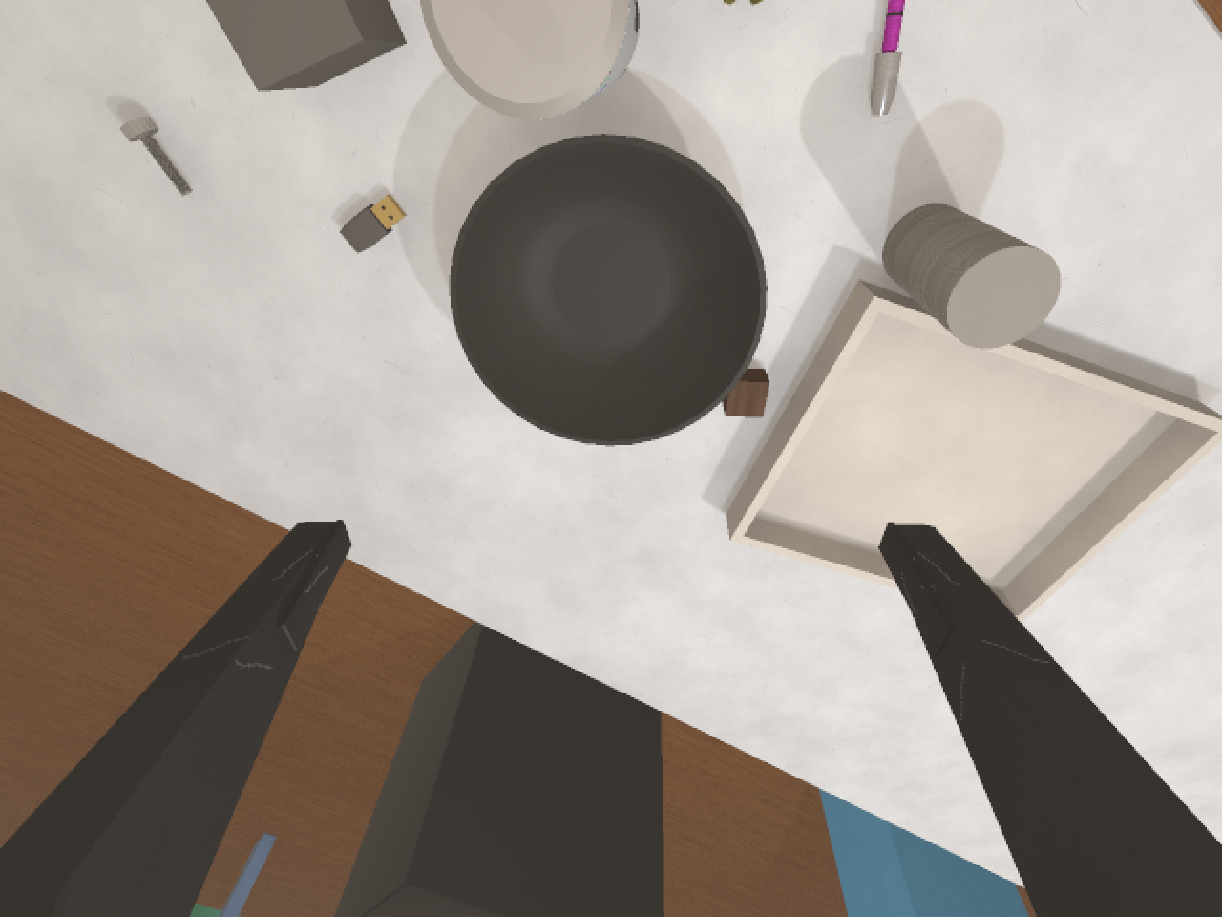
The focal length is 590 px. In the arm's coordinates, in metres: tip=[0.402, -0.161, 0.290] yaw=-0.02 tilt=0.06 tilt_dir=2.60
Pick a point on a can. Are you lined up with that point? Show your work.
Can: pixel (533, 50)
Spot straight below the gripper: (638, 240)
Gap right in the picture ≈ -0.027 m
Gap up in the picture ≈ 0.077 m
Picture right, in the arm's axes = (cos(yaw), sin(yaw)) = (cos(-0.02), sin(-0.02)) = (1.000, -0.020)
Picture up, in the arm's axes = (-sin(yaw), cos(yaw)) = (0.020, 1.000)
Move = gap right × picture right + gap up × picture up = -0.027 × (1.000, -0.020) + 0.077 × (0.020, 1.000) = (-0.025, 0.078) m
Goal = tip + move = (0.402, -0.161) + (-0.025, 0.078) = (0.377, -0.083) m
Distance to move = √((-0.025)² + 0.078²) = 0.082 m
Lined up (within 0.02 m)? 0.082 ≥ 0.02, so no
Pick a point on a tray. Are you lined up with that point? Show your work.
Tray: pixel (963, 453)
Spot straight below the gripper: (638, 240)
Gap right in the picture ≈ 0.202 m
Gap up in the picture ≈ -0.123 m
Picture right, in the arm's axes = (cos(yaw), sin(yaw)) = (cos(-0.02), sin(-0.02)) = (1.000, -0.020)
Picture up, in the arm's axes = (-sin(yaw), cos(yaw)) = (0.020, 1.000)
Move = gap right × picture right + gap up × picture up = 0.202 × (1.000, -0.020) + (-0.123) × (0.020, 1.000) = (0.200, -0.127) m
Goal = tip + move = (0.402, -0.161) + (0.200, -0.127) = (0.602, -0.288) m
Distance to move = √(0.200² + (-0.127)²) = 0.237 m
Lined up (within 0.02 m)? 0.237 ≥ 0.02, so no
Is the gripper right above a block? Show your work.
Block: pixel (749, 394)
Spot straight below the gripper: (638, 240)
Gap right in the picture ≈ 0.065 m
Gap up in the picture ≈ -0.080 m
Picture right, in the arm's axes = (cos(yaw), sin(yaw)) = (cos(-0.02), sin(-0.02)) = (1.000, -0.020)
Picture up, in the arm's axes = (-sin(yaw), cos(yaw)) = (0.020, 1.000)
Move = gap right × picture right + gap up × picture up = 0.065 × (1.000, -0.020) + (-0.080) × (0.020, 1.000) = (0.063, -0.081) m
Goal = tip + move = (0.402, -0.161) + (0.063, -0.081) = (0.465, -0.242) m
Distance to move = √(0.063² + (-0.081)²) = 0.103 m
Lined up (within 0.02 m)? 0.103 ≥ 0.02, so no
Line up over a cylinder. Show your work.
Cylinder: pixel (970, 276)
Spot straight below the gripper: (638, 240)
Gap right in the picture ≈ 0.129 m
Gap up in the picture ≈ 0.007 m, ignoring height (the point only appears below the landing spot because of the viewpoint)
Picture right, in the arm's axes = (cos(yaw), sin(yaw)) = (cos(-0.02), sin(-0.02)) = (1.000, -0.020)
Picture up, in the arm's axes = (-sin(yaw), cos(yaw)) = (0.020, 1.000)
Move = gap right × picture right + gap up × picture up = 0.129 × (1.000, -0.020) + 0.007 × (0.020, 1.000) = (0.129, 0.004) m
Goal = tip + move = (0.402, -0.161) + (0.129, 0.004) = (0.531, -0.157) m
Distance to move = √(0.129² + 0.004²) = 0.129 m
Lined up before moving (within 0.02 m)? 0.129 ≥ 0.02, so no
